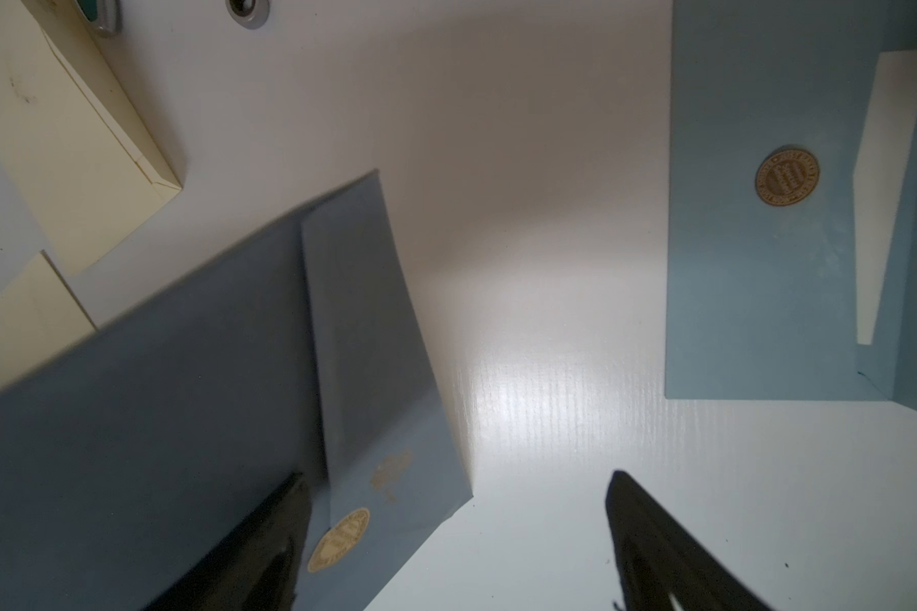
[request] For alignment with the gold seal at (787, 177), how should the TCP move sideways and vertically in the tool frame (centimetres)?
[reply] 17.3 cm right, then 6.2 cm up
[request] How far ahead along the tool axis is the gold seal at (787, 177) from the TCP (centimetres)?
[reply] about 12.5 cm
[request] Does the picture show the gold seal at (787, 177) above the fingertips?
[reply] yes
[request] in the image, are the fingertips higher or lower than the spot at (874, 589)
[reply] higher
